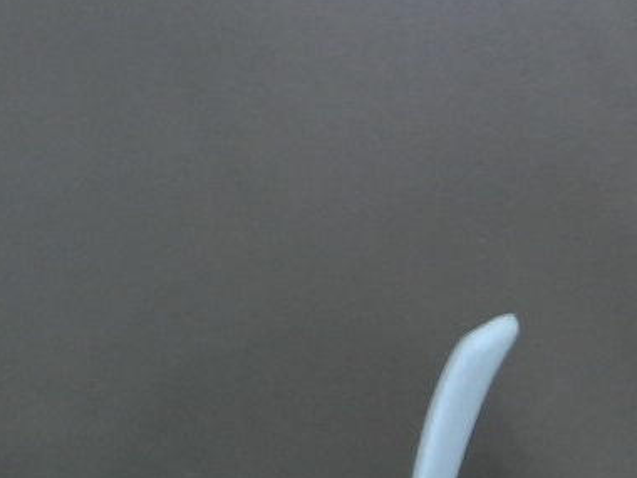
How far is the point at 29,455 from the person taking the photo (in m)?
0.250

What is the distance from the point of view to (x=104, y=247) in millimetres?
248

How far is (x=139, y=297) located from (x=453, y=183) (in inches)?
4.04

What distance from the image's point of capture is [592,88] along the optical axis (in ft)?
0.714

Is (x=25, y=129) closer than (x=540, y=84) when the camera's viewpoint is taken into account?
No

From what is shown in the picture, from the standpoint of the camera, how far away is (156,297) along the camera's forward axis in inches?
9.57

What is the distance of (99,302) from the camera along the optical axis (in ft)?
0.810

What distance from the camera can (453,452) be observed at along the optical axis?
16.8cm

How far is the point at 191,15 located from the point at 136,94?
0.031 meters

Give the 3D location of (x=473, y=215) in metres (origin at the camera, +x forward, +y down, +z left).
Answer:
(0.223, -0.007, -0.045)

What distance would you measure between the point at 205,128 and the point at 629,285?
13.4 centimetres

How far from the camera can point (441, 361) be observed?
223 mm

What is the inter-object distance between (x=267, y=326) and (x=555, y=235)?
8.8cm

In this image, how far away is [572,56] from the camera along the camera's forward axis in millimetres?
219

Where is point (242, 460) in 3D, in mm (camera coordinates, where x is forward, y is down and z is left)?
(235, 65, 22)

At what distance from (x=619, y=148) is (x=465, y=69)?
4.9 centimetres

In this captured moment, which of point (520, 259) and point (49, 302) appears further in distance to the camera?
point (49, 302)

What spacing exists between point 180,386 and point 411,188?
0.092 meters

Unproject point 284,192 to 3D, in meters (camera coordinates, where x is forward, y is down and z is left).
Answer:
(0.236, -0.014, 0.010)

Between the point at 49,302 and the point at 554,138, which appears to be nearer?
the point at 554,138

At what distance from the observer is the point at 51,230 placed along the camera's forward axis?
25.2 cm
